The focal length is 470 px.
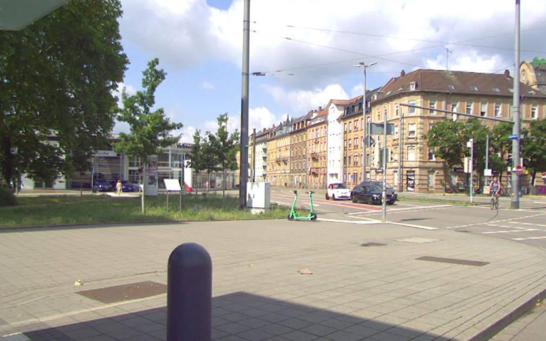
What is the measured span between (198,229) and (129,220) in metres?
2.53

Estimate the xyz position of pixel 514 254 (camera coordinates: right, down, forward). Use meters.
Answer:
(5.11, 1.74, 10.53)

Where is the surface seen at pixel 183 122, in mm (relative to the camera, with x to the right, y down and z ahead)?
(-3520, -1801, 17946)

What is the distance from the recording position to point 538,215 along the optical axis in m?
24.6

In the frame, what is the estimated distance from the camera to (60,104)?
2510 cm

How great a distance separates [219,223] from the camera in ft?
50.4

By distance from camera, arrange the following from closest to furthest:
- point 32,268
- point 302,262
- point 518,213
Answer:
point 32,268 → point 302,262 → point 518,213

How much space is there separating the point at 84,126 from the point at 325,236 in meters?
24.1

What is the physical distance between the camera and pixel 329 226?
1653cm

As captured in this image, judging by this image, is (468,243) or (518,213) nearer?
(468,243)

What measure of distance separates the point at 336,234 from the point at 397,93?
71977 millimetres

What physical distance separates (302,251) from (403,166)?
69.0m

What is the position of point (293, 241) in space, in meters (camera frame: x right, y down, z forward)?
(0.48, 1.75, 11.91)

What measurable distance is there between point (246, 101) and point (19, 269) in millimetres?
15663

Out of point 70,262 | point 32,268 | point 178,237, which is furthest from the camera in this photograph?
point 178,237

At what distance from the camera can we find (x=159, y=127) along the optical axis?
17115 millimetres

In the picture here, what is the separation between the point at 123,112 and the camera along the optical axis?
57.4 feet

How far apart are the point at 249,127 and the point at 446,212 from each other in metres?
12.2

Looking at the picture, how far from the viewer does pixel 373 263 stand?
8891 mm

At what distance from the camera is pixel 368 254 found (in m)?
10.1

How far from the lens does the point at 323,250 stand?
10.8 m

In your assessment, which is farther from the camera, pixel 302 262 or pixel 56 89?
pixel 56 89

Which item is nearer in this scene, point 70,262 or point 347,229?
point 70,262
